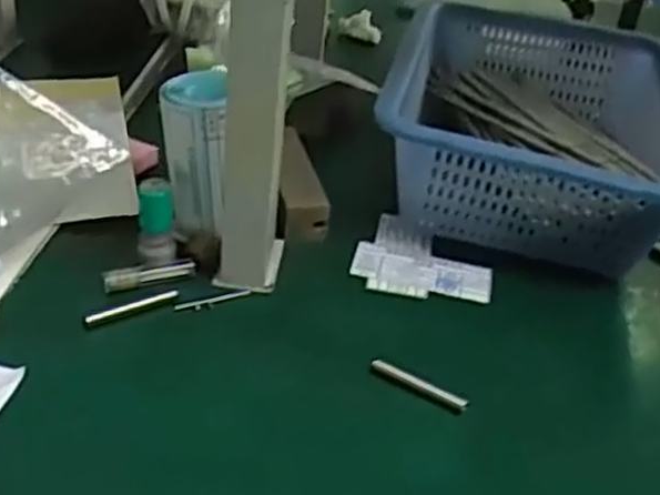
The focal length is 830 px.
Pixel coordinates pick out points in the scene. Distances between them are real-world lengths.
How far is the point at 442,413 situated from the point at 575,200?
17.7 cm

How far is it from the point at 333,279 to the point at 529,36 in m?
0.451

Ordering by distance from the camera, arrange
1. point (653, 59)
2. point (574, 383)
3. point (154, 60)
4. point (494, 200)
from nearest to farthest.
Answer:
1. point (574, 383)
2. point (494, 200)
3. point (653, 59)
4. point (154, 60)

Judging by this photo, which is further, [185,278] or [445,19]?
[445,19]

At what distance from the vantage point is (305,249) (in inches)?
22.63

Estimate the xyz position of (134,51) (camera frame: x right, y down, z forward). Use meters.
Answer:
(-0.199, -0.199, 0.843)

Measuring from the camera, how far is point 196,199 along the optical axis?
55.1 cm

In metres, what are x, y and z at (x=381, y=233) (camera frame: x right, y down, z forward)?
(0.037, -0.010, 0.606)

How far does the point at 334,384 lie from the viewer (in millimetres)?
485

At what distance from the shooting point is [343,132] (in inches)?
28.13

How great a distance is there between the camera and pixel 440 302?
55.4cm

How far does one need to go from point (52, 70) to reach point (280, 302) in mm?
431

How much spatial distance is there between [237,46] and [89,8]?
48.6cm

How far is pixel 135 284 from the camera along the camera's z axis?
0.517 m

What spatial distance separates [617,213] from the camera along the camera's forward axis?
1.766 feet

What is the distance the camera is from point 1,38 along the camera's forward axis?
0.815 metres

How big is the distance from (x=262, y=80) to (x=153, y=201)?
0.117 meters

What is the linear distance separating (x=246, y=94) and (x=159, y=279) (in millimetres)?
140

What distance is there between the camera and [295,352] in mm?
504

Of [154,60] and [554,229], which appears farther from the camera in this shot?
[154,60]

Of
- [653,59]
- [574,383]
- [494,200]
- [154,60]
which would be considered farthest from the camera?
[154,60]

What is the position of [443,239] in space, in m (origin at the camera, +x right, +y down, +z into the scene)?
(0.082, -0.006, 0.598)

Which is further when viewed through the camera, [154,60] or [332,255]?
[154,60]
